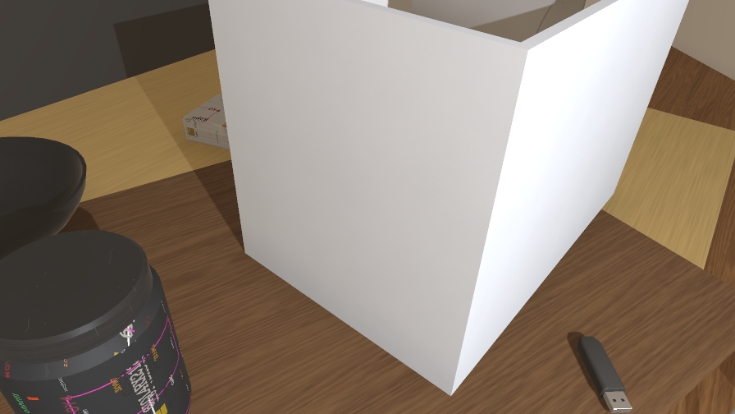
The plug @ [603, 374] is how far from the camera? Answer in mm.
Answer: 325
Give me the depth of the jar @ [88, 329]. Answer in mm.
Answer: 216
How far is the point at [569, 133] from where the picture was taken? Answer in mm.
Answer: 284
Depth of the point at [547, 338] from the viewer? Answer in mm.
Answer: 360
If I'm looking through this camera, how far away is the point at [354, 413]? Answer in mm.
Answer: 309
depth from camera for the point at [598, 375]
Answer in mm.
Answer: 325
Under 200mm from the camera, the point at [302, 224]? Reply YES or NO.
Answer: NO.
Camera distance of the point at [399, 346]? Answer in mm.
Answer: 334
